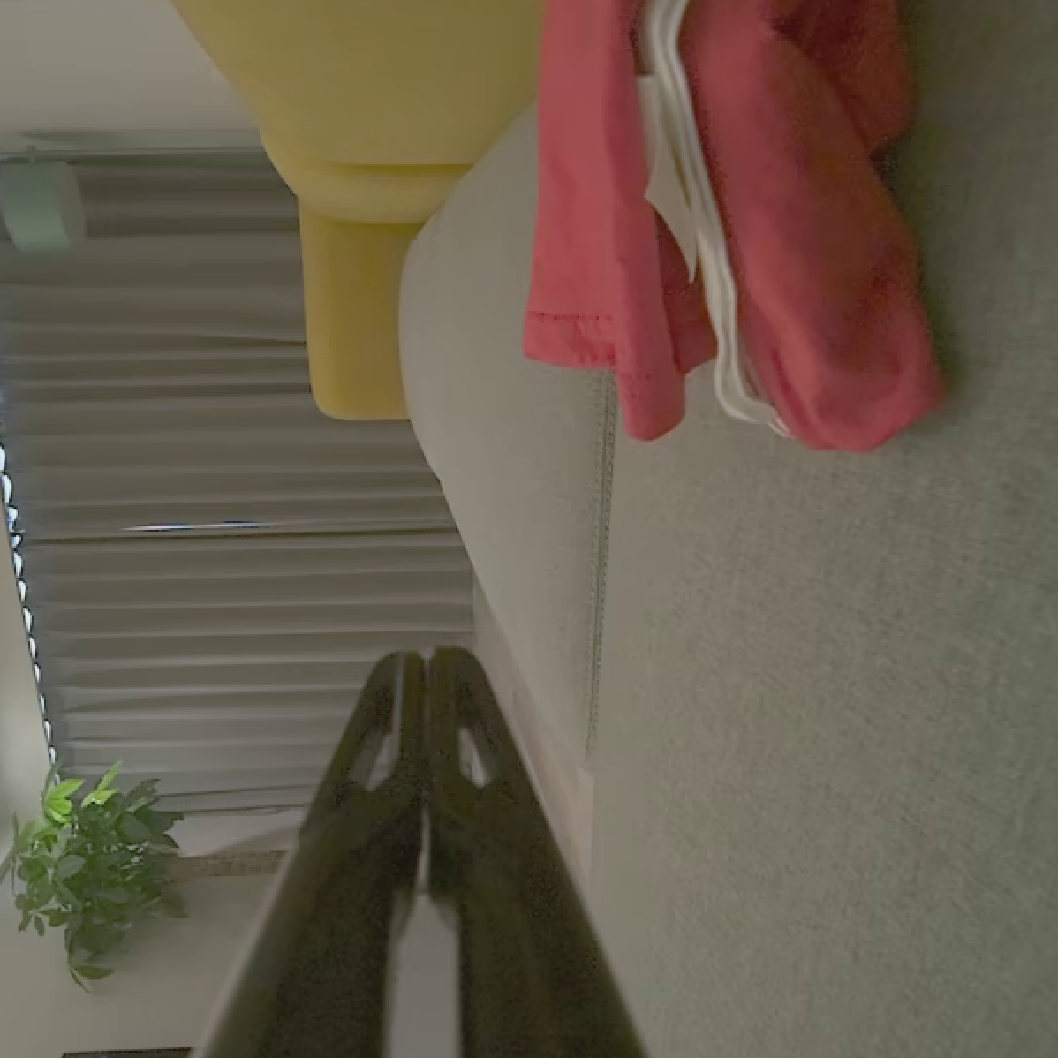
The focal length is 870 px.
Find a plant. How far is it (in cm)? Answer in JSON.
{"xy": [99, 848], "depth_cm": 354.3}
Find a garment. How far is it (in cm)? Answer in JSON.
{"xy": [797, 71], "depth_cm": 15.3}
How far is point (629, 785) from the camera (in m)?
0.366
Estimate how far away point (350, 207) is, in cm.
203.8
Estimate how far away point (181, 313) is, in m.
3.602
